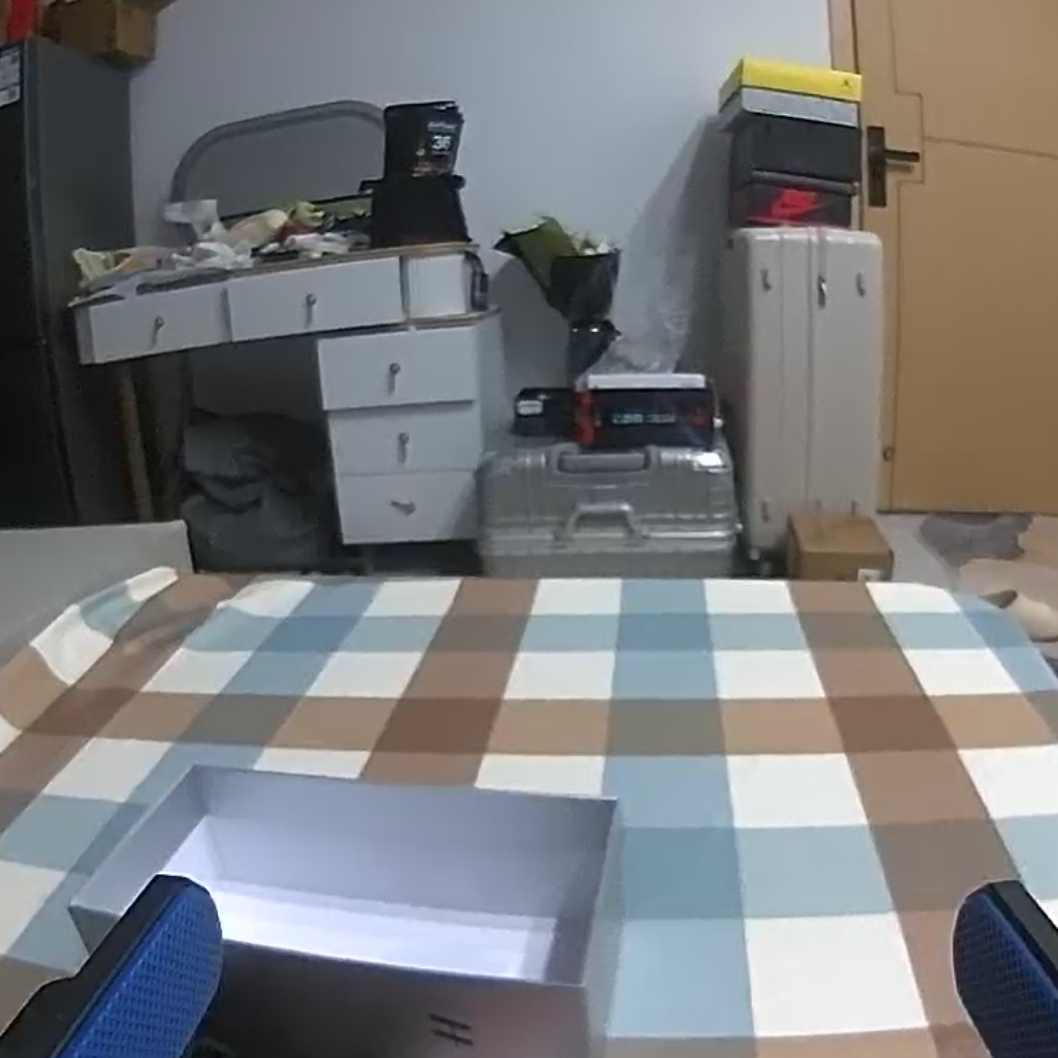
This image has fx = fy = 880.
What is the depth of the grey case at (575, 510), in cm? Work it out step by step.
Physical size ≈ 46.8 cm
Edges: (480, 510), (736, 510)
Size in pixels = 736 - 480 = 256 px
Depth = focal length * physical size / size in pixels = 880 * 46.8 / 256 = 160.9 cm
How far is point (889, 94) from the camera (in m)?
1.829
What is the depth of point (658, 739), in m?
0.470
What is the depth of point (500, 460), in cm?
157.1
